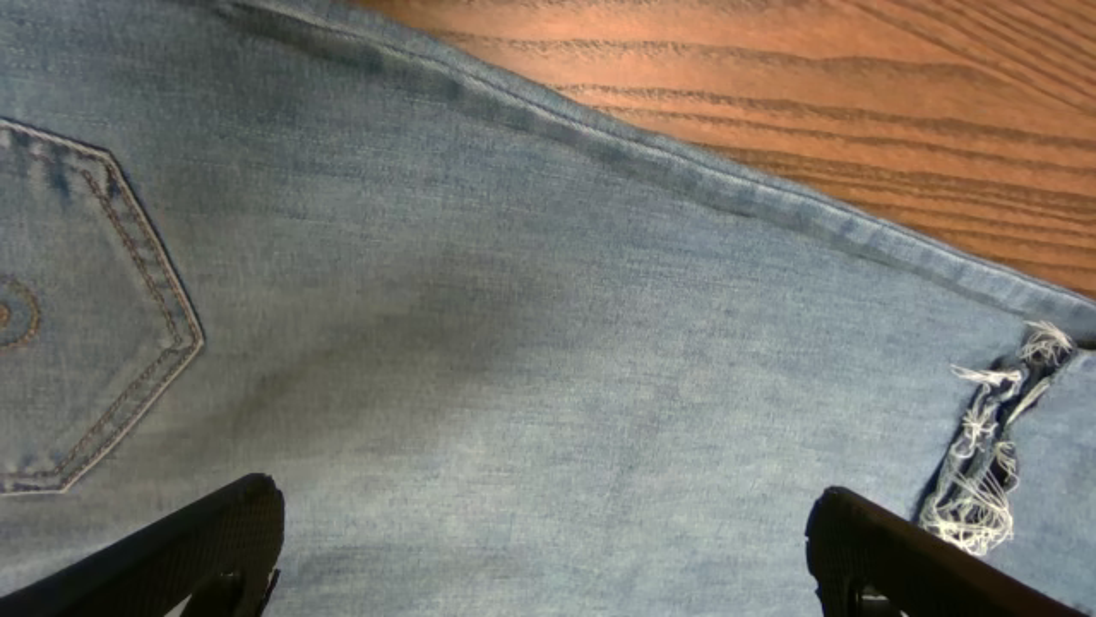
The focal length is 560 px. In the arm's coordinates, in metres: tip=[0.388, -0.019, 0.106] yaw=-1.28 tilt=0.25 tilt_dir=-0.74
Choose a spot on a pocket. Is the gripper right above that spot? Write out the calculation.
Pocket: pixel (100, 335)
Where the gripper would land: (478, 303)
Gap right in the picture ~ -0.123 m
Gap up in the picture ~ -0.004 m
Picture right, in the arm's axes = (cos(yaw), sin(yaw)) = (cos(-1.28), sin(-1.28)) = (0.287, -0.958)
Picture up, in the arm's axes = (-sin(yaw), cos(yaw)) = (0.958, 0.287)
Move = gap right * picture right + gap up * picture up = -0.123 * (0.287, -0.958) + (-0.004) * (0.958, 0.287) = (-0.039, 0.117) m
New position = tip + move = (0.388, -0.019) + (-0.039, 0.117) = (0.349, 0.098) m
Length of the move = sqrt((-0.039)**2 + 0.117**2) = 0.123 m
Lined up (within 0.02 m)? 0.123 >= 0.02, so no
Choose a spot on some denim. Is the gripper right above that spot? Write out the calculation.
Denim: pixel (386, 285)
Where the gripper would land: (478, 303)
Gap right in the picture ~ -0.032 m
Gap up in the picture ~ 0.009 m
Picture right, in the arm's axes = (cos(yaw), sin(yaw)) = (cos(-1.28), sin(-1.28)) = (0.287, -0.958)
Picture up, in the arm's axes = (-sin(yaw), cos(yaw)) = (0.958, 0.287)
Move = gap right * picture right + gap up * picture up = -0.032 * (0.287, -0.958) + 0.009 * (0.958, 0.287) = (-0.001, 0.033) m
New position = tip + move = (0.388, -0.019) + (-0.001, 0.033) = (0.387, 0.014) m
Length of the move = sqrt((-0.001)**2 + 0.033**2) = 0.033 m
Lined up (within 0.02 m)? 0.033 >= 0.02, so no
